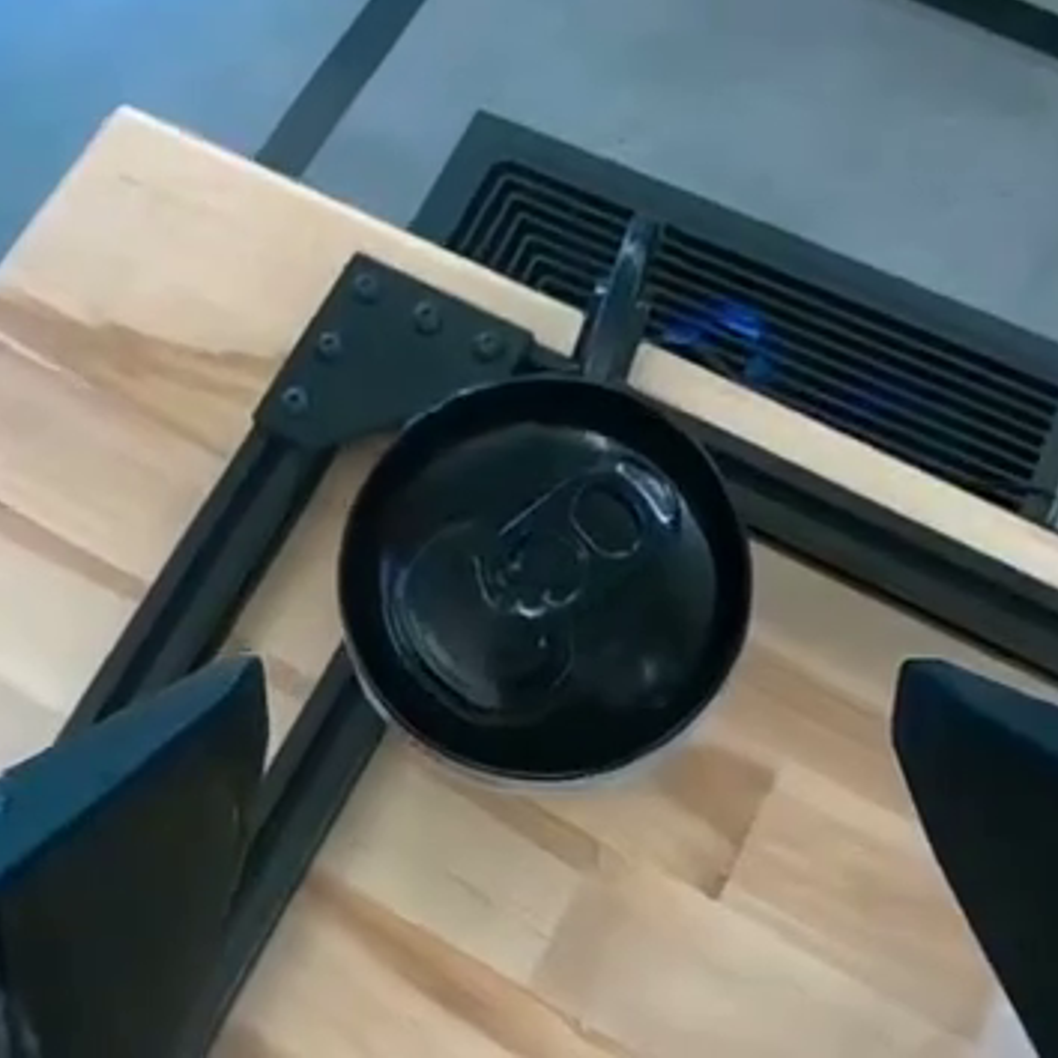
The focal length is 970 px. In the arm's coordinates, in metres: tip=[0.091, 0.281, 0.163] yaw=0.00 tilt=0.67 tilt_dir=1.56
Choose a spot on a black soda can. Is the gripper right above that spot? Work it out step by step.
Black soda can: pixel (545, 581)
Going straight down, the gripper lands at: (578, 714)
Gap right in the picture ~ -0.004 m
Gap up in the picture ~ 0.017 m
Picture right, in the arm's axes = (cos(yaw), sin(yaw)) = (cos(0.00), sin(0.00)) = (1.000, 0.000)
Picture up, in the arm's axes = (-sin(yaw), cos(yaw)) = (0.000, 1.000)
Move = gap right * picture right + gap up * picture up = -0.004 * (1.000, 0.000) + 0.017 * (0.000, 1.000) = (-0.004, 0.017) m
Goal = tip + move = (0.091, 0.281) + (-0.004, 0.017) = (0.087, 0.298) m
Length of the move = sqrt((-0.004)**2 + 0.017**2) = 0.017 m
Lined up (within 0.02 m)? 0.017 < 0.02, so yes
